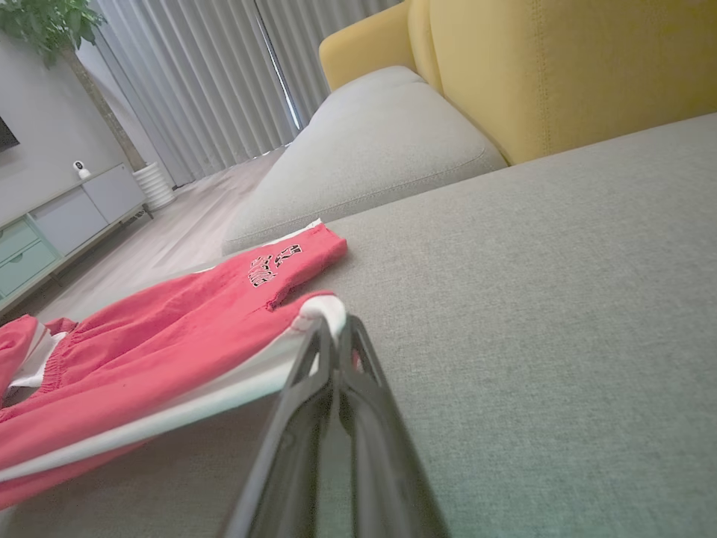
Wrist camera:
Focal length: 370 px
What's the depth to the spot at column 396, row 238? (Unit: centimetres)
35.0 centimetres

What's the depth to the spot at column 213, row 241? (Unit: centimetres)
189.3 centimetres

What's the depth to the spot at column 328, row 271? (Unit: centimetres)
33.6 centimetres

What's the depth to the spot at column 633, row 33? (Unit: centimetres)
46.0 centimetres

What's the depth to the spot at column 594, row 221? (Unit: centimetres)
27.4 centimetres

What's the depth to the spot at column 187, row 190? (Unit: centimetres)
360.8 centimetres

